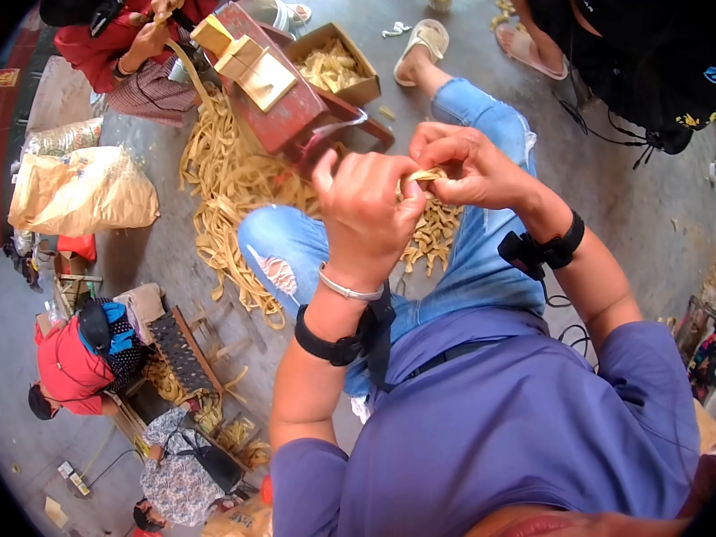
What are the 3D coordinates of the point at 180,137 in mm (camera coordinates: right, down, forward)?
(-786, -575, 926)

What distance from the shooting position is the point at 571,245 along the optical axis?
0.720 feet

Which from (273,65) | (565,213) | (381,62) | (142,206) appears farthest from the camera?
(142,206)

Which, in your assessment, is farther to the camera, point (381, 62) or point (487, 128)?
point (381, 62)

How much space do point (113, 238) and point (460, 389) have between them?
78.06 inches

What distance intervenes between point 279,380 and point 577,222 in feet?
1.199

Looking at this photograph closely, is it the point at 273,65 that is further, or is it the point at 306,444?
the point at 273,65

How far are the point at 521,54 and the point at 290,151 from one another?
77.8cm

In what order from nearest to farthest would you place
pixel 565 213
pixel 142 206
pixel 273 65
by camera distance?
1. pixel 565 213
2. pixel 273 65
3. pixel 142 206

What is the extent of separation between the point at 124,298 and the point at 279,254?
1136 millimetres

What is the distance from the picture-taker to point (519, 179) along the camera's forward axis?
20.9 cm

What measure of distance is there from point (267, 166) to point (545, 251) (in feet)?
2.439

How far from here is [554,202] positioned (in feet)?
0.698

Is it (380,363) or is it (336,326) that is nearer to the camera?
(336,326)

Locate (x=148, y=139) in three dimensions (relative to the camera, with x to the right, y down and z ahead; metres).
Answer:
(-1.134, -0.688, 1.033)

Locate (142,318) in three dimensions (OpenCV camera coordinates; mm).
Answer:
(-961, 225, 931)

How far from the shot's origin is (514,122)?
13.87 inches

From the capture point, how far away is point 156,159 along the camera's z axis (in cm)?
100.7

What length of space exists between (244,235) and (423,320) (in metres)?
0.295

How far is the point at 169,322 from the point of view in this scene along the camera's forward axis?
30.70 inches

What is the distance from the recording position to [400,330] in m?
0.402

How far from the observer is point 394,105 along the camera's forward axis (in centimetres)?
71.3

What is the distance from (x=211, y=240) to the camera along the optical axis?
933 millimetres
